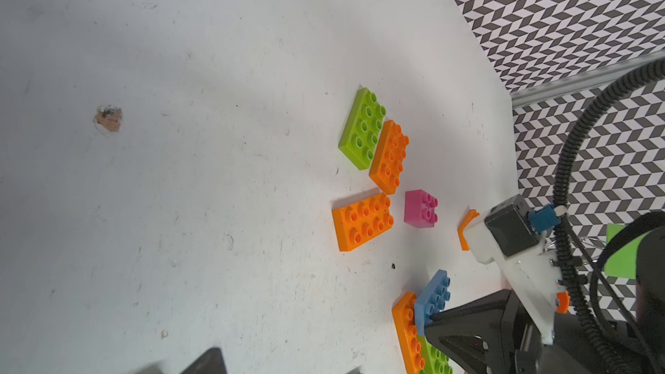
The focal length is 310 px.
<question>What's the camera depth reading for the orange brick seen at [362, 220]?</question>
<answer>approx. 25.7cm</answer>
<question>Measure longest side of the lime green brick seen at [359, 138].</question>
<answer>approx. 6.7cm</answer>
<question>Depth check: which is nearer the camera, the lime green brick seen at [359, 138] or the pink brick seen at [421, 205]?</question>
<answer>the lime green brick</answer>
